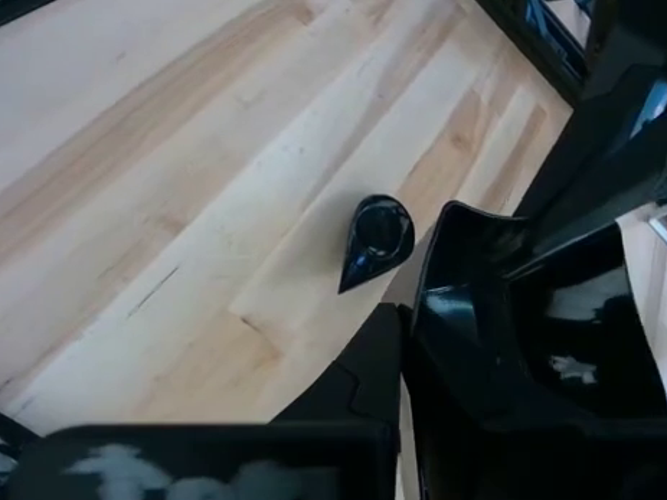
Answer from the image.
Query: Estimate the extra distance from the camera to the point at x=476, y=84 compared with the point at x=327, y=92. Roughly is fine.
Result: ~88 mm
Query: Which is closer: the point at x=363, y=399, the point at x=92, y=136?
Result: the point at x=363, y=399
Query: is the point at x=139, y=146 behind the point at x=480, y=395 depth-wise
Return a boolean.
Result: true
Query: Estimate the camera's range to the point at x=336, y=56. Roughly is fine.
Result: ~365 mm
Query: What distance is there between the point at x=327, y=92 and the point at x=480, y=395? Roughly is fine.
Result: ~318 mm
